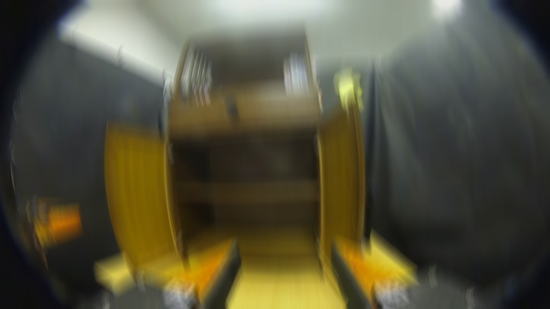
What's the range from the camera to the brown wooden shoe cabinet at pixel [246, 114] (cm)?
61.0 cm
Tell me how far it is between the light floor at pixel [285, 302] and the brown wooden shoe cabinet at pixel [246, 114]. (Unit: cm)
69.5 cm
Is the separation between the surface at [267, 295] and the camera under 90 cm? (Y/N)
Y
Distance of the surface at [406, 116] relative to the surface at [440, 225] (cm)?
72.2 cm
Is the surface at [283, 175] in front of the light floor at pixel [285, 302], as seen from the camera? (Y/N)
N
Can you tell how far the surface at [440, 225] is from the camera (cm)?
55.1 cm
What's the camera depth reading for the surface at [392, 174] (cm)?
100.6 cm
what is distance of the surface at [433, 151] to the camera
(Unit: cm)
68.3 cm
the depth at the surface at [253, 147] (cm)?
93.9 cm
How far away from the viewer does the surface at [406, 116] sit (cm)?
89.6 cm
